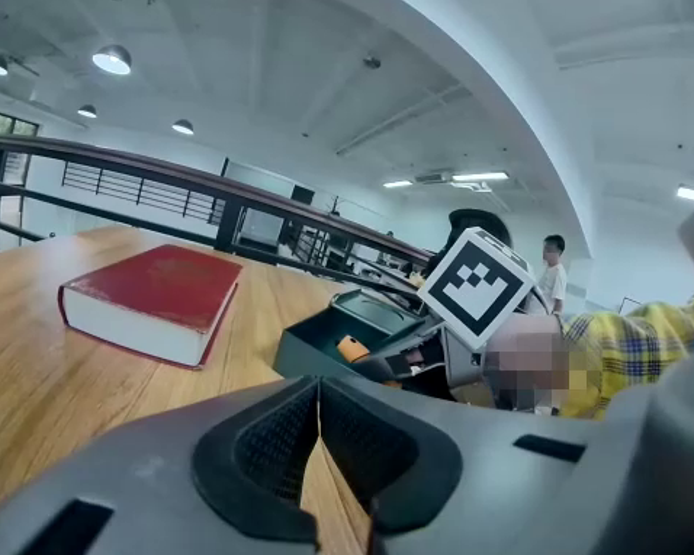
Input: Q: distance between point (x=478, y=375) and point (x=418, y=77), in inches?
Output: 146.6
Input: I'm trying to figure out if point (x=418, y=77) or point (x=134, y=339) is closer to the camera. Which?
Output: point (x=134, y=339)
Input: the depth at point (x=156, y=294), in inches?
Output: 7.3
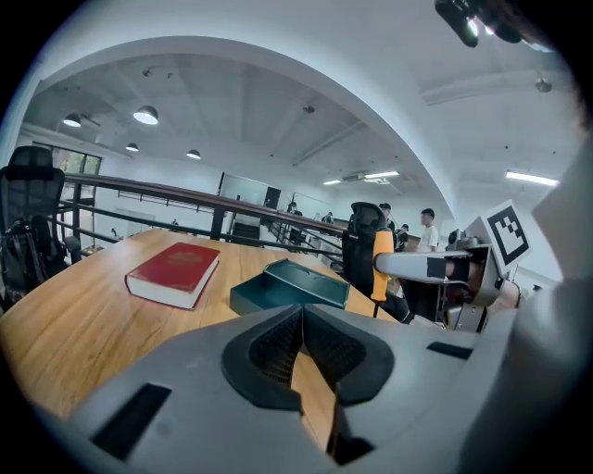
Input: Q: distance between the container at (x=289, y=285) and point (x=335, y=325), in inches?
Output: 11.7
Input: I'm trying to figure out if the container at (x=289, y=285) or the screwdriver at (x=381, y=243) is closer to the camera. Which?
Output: screwdriver
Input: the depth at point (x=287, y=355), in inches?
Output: 3.2
